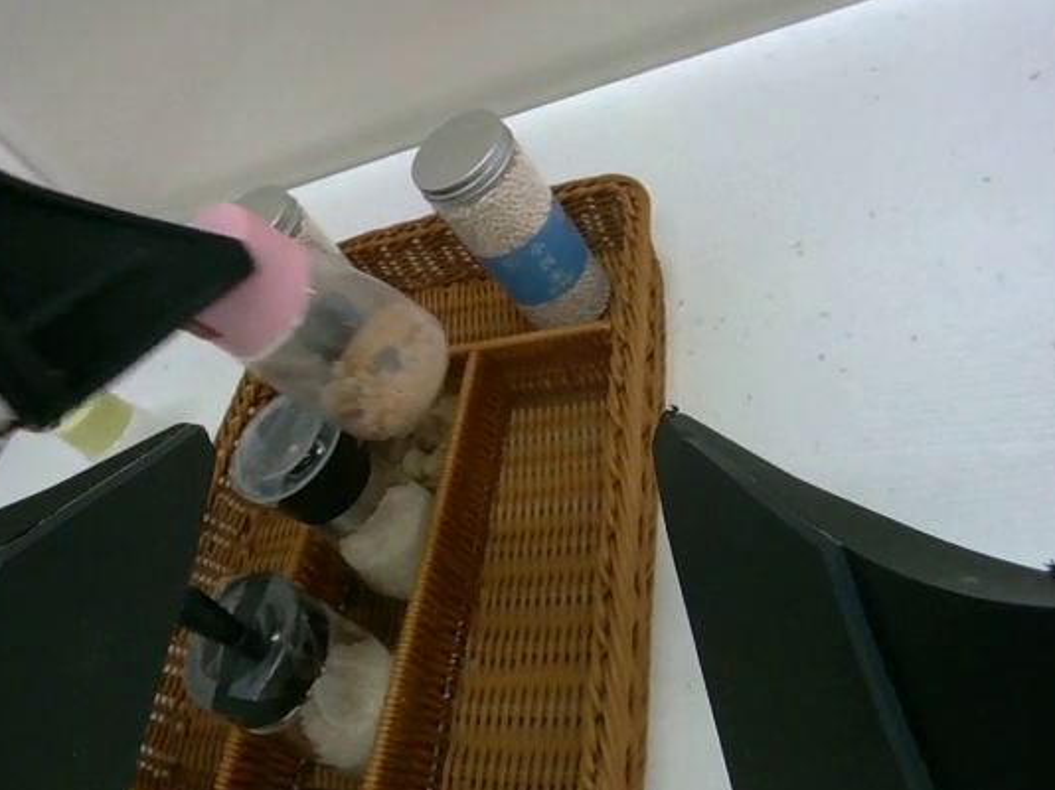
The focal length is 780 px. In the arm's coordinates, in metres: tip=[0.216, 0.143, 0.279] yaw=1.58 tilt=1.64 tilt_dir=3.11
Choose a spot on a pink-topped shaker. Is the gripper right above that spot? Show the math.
Pink-topped shaker: pixel (319, 328)
Where the gripper would land: (747, 780)
Error right in the image ≈ -0.078 m
Error up in the image ≈ 0.114 m
Image right, in the arm's axes = (cos(yaw), sin(yaw)) = (cos(1.58), sin(1.58)) = (-0.009, 1.000)
Image up, in the arm's axes = (-sin(yaw), cos(yaw)) = (-1.000, -0.009)
Move = error right × image right + error up × image up = -0.078 × (-0.009, 1.000) + 0.114 × (-1.000, -0.009) = (-0.113, -0.079) m
Target = tip + move = (0.216, 0.143) + (-0.113, -0.079) = (0.103, 0.064) m
Length of the move = √((-0.113)² + (-0.079)²) = 0.138 m
Lined up (within 0.02 m)? 0.138 ≥ 0.02, so no
